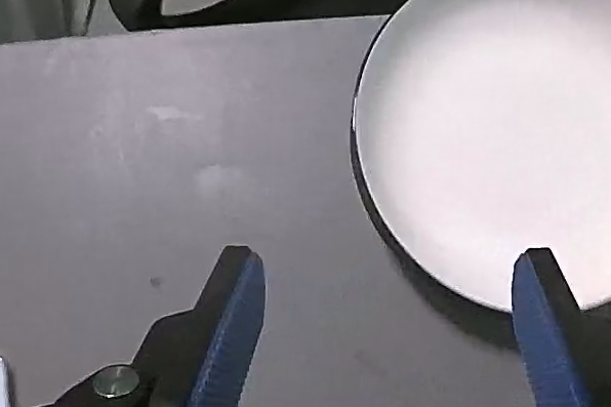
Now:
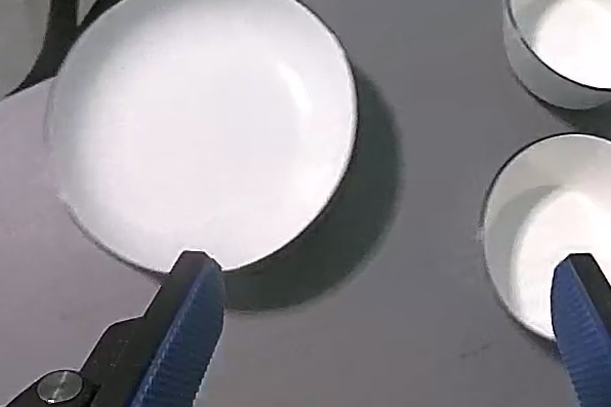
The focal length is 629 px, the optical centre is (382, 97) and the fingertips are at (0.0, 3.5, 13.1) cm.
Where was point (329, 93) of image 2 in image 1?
out of view
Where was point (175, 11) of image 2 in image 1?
[528, 1]
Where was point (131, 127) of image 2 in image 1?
[449, 113]
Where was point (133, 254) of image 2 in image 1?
[421, 254]
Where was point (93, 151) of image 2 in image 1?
[402, 125]
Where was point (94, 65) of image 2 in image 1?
[425, 29]
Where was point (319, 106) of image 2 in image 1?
out of view
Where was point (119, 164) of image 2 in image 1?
[426, 149]
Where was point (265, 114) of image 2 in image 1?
[599, 147]
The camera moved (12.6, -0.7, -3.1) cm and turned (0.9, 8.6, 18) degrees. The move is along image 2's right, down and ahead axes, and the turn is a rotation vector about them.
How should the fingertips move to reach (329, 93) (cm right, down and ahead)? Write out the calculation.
Match in image 1: out of view, so can't triangulate
Depth by eye ≈ 33.0 cm
Right of the camera = (x - centre x) · depth / focal length = (329 - 382) · 33.0 / 629 = -2.8 cm
Down from the camera = (y - centre y) · depth / focal length = (93 - 97) · 33.0 / 629 = -0.2 cm
From the fingertips = (right, down, depth) - fingertips = (-2.8, -0.2, 33.0) - (0.0, 3.5, 13.1) = (-2.8, -3.7, 19.9) cm
Between the fingers? no
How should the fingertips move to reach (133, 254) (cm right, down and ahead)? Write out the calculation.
Match in image 1: (421, 254)
Lens distortion: too large to triangulate
Depth by eye ≈ 28.0 cm
Right of the camera ≈ -12.0 cm
Down from the camera ≈ 7.6 cm
From the fingertips = (right, down, depth) - fingertips = (-12.0, 7.6, 28.0) - (0.0, 3.5, 13.1) = (-12.0, 4.1, 14.9) cm
Between the fingers? no
